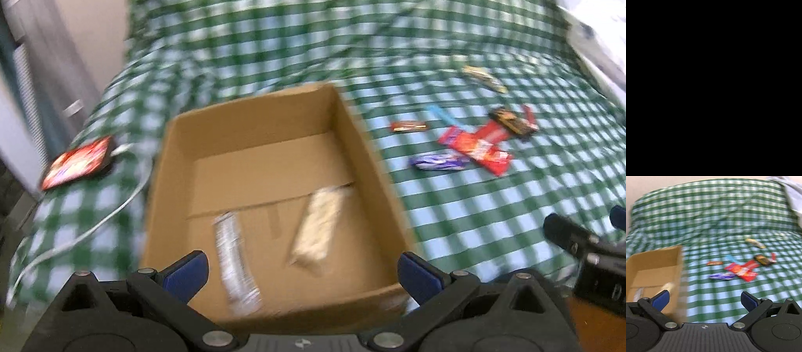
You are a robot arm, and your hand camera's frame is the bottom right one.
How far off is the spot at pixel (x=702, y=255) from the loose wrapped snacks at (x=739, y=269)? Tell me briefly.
Around 22.7 cm, point to point.
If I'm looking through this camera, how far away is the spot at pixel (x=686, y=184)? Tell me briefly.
Depth: 63.2 cm.
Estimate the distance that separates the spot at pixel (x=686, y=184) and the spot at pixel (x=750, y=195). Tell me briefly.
Somewhere around 45.0 cm.
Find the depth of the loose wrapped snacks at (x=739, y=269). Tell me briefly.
Somewhere near 51.5 cm.
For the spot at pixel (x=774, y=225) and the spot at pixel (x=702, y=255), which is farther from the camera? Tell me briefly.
The spot at pixel (x=774, y=225) is deeper.
